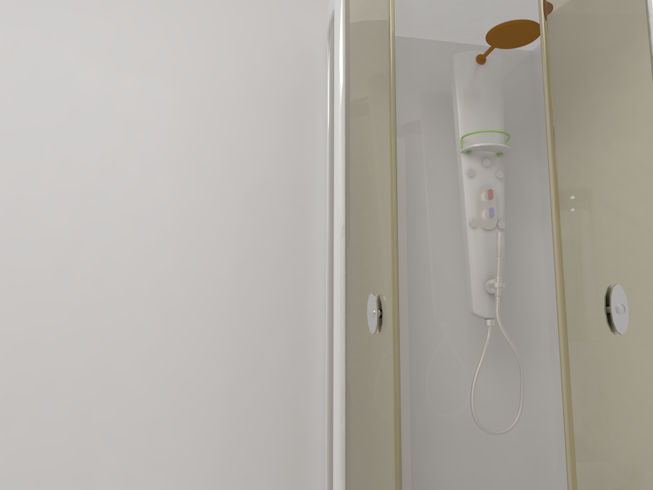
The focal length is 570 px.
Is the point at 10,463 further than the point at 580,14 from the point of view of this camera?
Yes

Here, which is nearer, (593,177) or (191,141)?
(593,177)

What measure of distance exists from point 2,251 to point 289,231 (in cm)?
94

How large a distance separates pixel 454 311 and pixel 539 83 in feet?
3.24

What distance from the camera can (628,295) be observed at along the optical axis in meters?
1.24

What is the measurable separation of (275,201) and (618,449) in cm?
131

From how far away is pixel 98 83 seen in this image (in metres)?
1.98

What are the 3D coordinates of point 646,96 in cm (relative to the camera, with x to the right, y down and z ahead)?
(75, -35, 133)

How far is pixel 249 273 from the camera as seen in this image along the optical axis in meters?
1.98

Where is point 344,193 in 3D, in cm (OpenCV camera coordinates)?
(5, -16, 170)

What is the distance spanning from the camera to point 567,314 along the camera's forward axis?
124cm

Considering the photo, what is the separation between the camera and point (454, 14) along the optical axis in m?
2.07

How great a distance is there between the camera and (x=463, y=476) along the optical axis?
1.99 metres

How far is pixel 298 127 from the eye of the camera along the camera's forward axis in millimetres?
2103

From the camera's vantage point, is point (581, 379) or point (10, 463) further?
point (10, 463)

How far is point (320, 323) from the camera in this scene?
2.00 m

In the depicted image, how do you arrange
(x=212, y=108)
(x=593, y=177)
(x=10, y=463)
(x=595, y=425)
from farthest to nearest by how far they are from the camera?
1. (x=212, y=108)
2. (x=10, y=463)
3. (x=593, y=177)
4. (x=595, y=425)

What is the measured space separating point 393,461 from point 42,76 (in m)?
1.69

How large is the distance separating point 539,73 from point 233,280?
57.6 inches

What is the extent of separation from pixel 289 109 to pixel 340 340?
930mm

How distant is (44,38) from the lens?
197 centimetres

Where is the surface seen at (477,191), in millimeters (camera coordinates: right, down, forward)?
(527, -188, 1969)

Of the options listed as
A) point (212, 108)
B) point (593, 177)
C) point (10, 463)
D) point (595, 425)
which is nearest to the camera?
point (595, 425)
